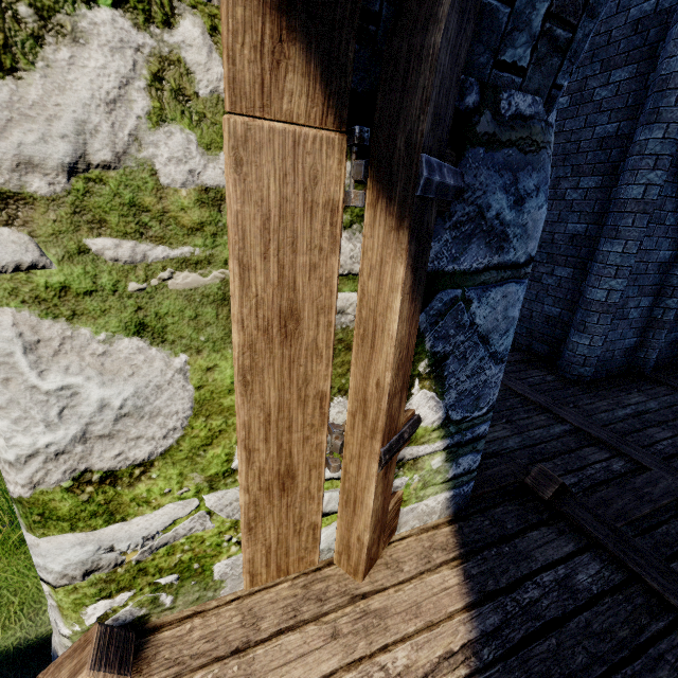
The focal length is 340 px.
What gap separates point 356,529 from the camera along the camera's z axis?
1743 mm

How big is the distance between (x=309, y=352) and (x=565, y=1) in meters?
1.64

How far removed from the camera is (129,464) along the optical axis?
4.28ft

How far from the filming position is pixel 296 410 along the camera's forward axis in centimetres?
150

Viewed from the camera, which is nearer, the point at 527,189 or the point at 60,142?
the point at 60,142

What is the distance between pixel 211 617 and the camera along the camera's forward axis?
166 centimetres

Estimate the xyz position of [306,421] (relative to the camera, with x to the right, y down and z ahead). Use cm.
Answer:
(-15, 37, 155)

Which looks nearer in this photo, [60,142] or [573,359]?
[60,142]

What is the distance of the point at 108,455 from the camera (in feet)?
4.14

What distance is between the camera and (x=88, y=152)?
94 centimetres

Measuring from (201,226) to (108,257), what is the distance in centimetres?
29

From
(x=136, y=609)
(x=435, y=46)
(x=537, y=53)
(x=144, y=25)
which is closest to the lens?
(x=144, y=25)

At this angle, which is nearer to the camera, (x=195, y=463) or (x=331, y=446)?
(x=195, y=463)

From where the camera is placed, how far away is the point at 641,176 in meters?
4.75

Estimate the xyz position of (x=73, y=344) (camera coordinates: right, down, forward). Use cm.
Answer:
(-85, 2, 109)

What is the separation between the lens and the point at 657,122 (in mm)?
4531

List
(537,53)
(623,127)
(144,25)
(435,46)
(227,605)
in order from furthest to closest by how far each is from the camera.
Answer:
(623,127)
(227,605)
(537,53)
(435,46)
(144,25)

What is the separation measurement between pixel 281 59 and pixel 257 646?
233 centimetres

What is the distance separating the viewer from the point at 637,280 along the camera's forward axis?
17.6 ft

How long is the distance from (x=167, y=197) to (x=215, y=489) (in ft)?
3.92

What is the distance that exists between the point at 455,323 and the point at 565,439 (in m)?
3.54

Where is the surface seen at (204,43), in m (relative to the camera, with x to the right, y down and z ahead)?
(-0.38, -0.83, 0.96)

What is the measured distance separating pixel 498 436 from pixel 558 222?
4442 millimetres
